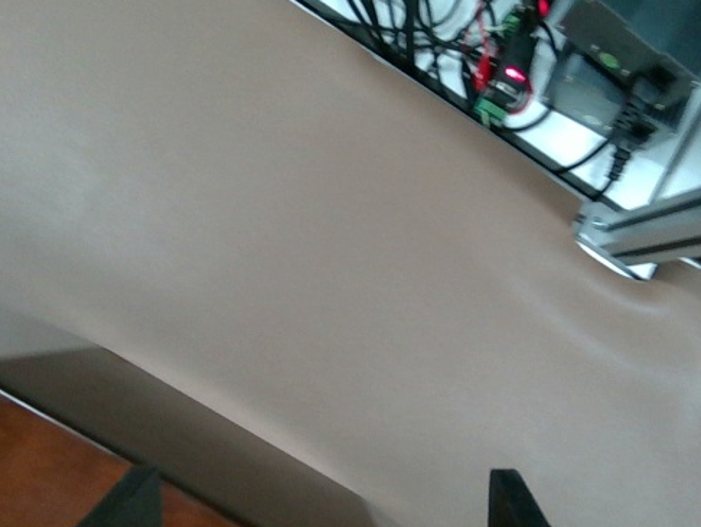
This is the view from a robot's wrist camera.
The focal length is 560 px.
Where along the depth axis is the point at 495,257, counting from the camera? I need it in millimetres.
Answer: Approximately 526 millimetres.
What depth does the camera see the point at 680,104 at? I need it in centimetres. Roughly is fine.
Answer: Approximately 50 centimetres.
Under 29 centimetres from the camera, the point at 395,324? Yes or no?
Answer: No.
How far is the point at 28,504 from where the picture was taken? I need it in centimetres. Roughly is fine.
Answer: Approximately 26 centimetres.
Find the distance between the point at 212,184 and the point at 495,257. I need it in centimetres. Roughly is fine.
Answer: Approximately 27 centimetres.
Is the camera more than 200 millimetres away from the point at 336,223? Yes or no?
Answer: Yes.
